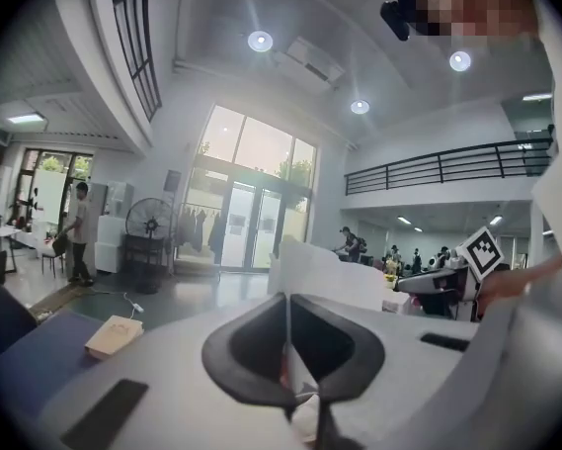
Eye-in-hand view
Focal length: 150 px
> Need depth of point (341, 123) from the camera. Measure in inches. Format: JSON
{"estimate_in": 182.0}
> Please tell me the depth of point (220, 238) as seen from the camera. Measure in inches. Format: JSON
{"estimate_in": 140.7}
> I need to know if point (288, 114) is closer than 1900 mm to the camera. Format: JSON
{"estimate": false}
